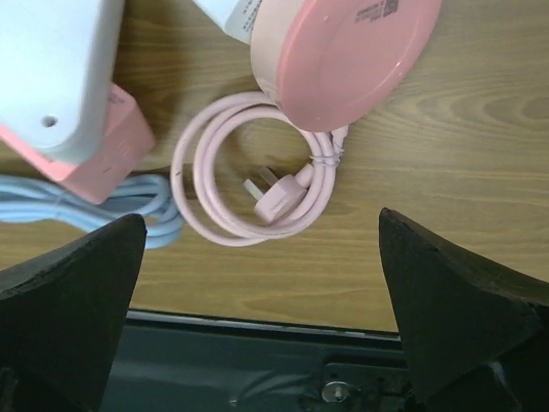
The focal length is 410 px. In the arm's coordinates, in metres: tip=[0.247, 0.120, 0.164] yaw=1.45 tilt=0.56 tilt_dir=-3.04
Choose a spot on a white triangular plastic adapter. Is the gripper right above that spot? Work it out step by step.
White triangular plastic adapter: at (32, 34)
Spot straight below the gripper: (295, 132)
Gap right in the picture ≈ -0.128 m
Gap up in the picture ≈ 0.067 m
Picture right, in the arm's axes = (cos(yaw), sin(yaw)) = (cos(1.45), sin(1.45)) = (0.121, 0.993)
Picture up, in the arm's axes = (-sin(yaw), cos(yaw)) = (-0.993, 0.121)
Move = gap right × picture right + gap up × picture up = -0.128 × (0.121, 0.993) + 0.067 × (-0.993, 0.121) = (-0.082, -0.119) m
New position = tip + move = (0.247, 0.120) + (-0.082, -0.119) = (0.165, 0.001) m
Distance to move = √((-0.082)² + (-0.119)²) = 0.145 m
Lined up (within 0.02 m)? 0.145 ≥ 0.02, so no
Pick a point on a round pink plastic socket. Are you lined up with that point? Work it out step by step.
Round pink plastic socket: at (354, 22)
Spot straight below the gripper: (295, 132)
Gap right in the picture ≈ 0.034 m
Gap up in the picture ≈ 0.071 m
Picture right, in the arm's axes = (cos(yaw), sin(yaw)) = (cos(1.45), sin(1.45)) = (0.121, 0.993)
Picture up, in the arm's axes = (-sin(yaw), cos(yaw)) = (-0.993, 0.121)
Move = gap right × picture right + gap up × picture up = 0.034 × (0.121, 0.993) + 0.071 × (-0.993, 0.121) = (-0.066, 0.042) m
New position = tip + move = (0.247, 0.120) + (-0.066, 0.042) = (0.181, 0.162) m
Distance to move = √((-0.066)² + 0.042²) = 0.078 m
Lined up (within 0.02 m)? 0.078 ≥ 0.02, so no
